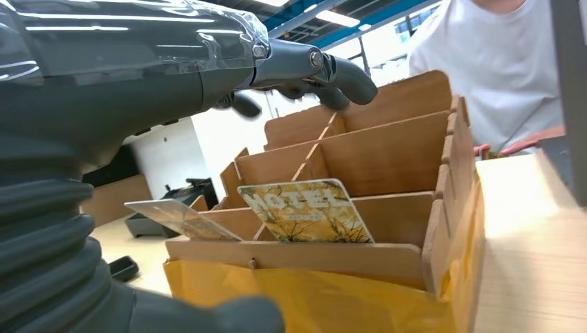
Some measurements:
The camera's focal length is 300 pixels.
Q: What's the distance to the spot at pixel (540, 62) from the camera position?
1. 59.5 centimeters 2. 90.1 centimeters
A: 1. 59.5 centimeters
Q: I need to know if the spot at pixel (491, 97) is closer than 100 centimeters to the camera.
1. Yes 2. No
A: 1. Yes
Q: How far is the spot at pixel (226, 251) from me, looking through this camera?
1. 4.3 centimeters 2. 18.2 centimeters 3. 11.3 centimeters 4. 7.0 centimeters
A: 2. 18.2 centimeters
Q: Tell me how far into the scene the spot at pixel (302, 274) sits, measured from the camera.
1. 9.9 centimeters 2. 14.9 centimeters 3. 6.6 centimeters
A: 2. 14.9 centimeters
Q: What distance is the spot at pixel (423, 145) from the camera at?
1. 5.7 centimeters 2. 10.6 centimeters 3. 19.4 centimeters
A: 3. 19.4 centimeters
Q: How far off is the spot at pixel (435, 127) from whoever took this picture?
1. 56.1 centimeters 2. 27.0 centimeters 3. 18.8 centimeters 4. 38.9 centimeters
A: 3. 18.8 centimeters
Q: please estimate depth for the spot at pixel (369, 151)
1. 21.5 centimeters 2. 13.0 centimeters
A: 1. 21.5 centimeters
